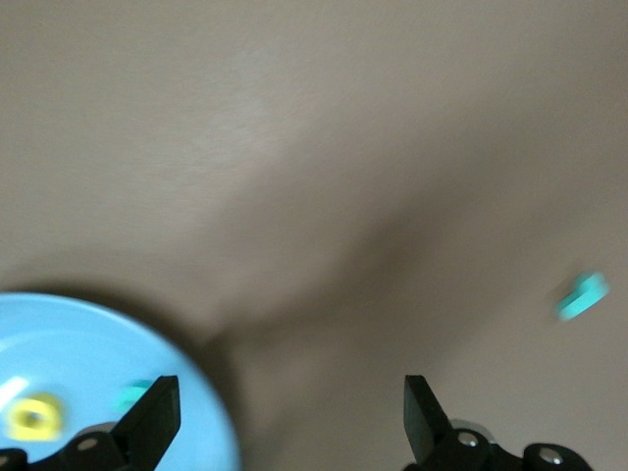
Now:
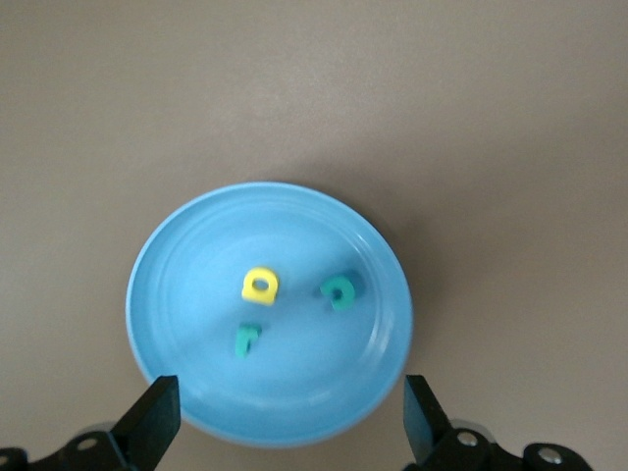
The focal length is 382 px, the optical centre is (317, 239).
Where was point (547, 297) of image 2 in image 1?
[414, 351]
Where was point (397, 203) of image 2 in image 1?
[188, 278]
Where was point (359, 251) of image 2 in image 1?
[145, 352]
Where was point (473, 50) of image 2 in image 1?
[226, 73]
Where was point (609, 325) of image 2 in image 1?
[502, 367]
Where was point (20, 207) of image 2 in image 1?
out of view
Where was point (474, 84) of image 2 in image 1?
[240, 114]
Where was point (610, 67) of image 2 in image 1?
[404, 60]
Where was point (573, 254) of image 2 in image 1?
[431, 293]
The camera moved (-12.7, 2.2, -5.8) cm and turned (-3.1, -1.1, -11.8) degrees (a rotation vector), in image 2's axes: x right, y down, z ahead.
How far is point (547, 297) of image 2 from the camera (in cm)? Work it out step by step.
Match in image 1: (414, 351)
Lens distortion: small
Without the rotation = (414, 351) rotated by (3.1, 1.1, 11.8) degrees = (398, 347)
Disparity in x = 398 - 547 = -149 px
Pixels from centre = 398 - 317 = 81 px
Depth = (focal length · move right - pixels from centre · move ahead) / disparity = (382 · (-12.7) - 81 · (-5.8)) / (-149) = (-4851.4 - (-469.8)) / (-149) = -4381.6 / (-149) = 29.4 cm
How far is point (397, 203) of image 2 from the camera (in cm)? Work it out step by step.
Match in image 1: (188, 278)
Lens distortion: small
Without the rotation = (188, 278) rotated by (3.1, 1.1, 11.8) degrees = (193, 231)
Disparity in x = 193 - 397 = -204 px
Pixels from centre = 193 - 317 = -124 px
Depth = (focal length · move right - pixels from centre · move ahead) / disparity = (382 · (-12.7) - (-124) · (-5.8)) / (-204) = (-4851.4 - 719.2) / (-204) = -5570.6 / (-204) = 27.3 cm
